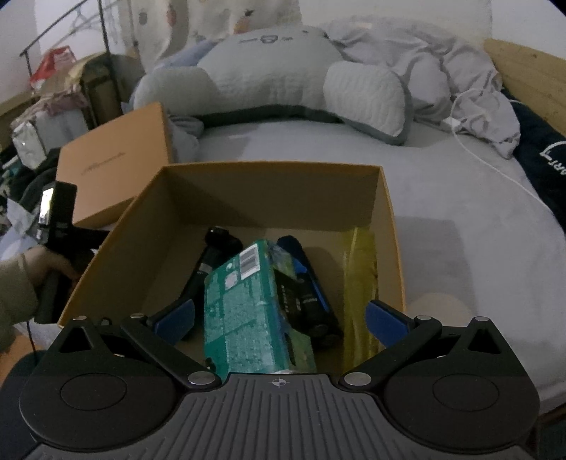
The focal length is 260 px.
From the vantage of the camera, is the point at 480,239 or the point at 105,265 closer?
the point at 105,265

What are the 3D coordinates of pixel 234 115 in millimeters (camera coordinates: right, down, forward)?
(-133, -360, 719)

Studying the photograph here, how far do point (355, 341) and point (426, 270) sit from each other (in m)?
0.151

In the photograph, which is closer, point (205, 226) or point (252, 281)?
point (252, 281)

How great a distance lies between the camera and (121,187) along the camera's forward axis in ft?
1.419

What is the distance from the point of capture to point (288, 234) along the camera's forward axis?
0.382m

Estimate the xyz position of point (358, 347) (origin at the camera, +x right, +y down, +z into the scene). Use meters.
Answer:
(0.078, 0.107, 0.238)

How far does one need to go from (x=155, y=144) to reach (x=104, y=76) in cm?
129.9

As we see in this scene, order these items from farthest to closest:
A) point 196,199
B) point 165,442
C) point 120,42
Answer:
point 120,42
point 196,199
point 165,442

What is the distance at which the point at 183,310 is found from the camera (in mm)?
112

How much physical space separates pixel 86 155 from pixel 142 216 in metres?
0.341

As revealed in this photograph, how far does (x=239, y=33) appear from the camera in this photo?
1085 mm

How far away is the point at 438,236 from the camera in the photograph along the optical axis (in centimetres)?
35.4

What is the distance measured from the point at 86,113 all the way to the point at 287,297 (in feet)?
5.158

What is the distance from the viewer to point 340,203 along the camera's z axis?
334mm

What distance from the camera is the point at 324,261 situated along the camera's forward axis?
341 mm

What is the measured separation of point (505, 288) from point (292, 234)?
1.075ft

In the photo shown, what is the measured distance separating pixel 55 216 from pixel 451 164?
741 mm

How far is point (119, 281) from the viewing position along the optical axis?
0.269m

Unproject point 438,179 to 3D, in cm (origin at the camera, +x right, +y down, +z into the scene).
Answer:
(32.4, -11.9, 46.6)

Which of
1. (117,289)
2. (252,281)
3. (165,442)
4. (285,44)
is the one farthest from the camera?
(285,44)

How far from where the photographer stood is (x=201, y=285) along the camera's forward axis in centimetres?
30.1

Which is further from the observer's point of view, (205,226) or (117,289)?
(205,226)
